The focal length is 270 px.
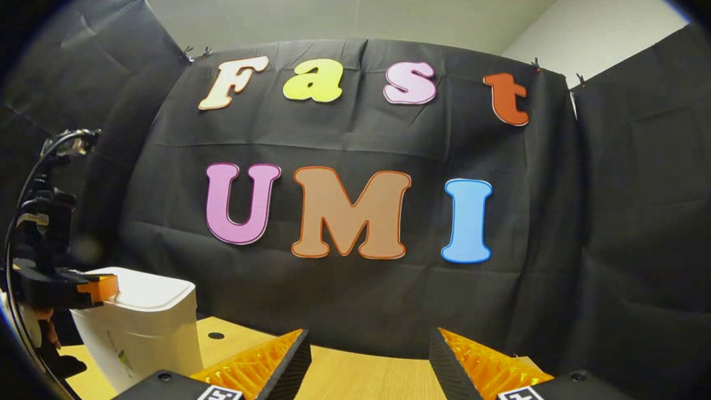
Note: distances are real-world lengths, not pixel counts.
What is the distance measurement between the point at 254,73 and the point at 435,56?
2.367 feet

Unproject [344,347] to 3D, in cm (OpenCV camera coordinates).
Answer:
(-3.8, 50.5, 71.5)

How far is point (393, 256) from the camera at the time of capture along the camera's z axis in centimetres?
74.8

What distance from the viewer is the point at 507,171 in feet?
2.466

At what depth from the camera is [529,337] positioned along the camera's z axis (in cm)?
62.7

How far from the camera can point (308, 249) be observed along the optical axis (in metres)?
0.786

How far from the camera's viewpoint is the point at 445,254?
725mm

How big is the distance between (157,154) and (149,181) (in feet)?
0.426

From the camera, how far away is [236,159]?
89.0 cm

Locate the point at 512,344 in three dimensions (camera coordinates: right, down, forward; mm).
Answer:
(499, 498, 634)

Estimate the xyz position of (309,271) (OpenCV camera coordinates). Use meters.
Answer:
(-0.137, 0.238, 0.775)

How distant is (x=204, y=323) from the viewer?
0.741 meters

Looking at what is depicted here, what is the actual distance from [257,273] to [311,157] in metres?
0.447

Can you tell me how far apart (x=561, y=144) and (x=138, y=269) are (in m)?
1.635

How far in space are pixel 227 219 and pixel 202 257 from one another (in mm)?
184

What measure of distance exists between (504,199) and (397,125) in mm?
416

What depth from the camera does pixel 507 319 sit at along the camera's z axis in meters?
0.656

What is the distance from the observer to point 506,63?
2.781 ft
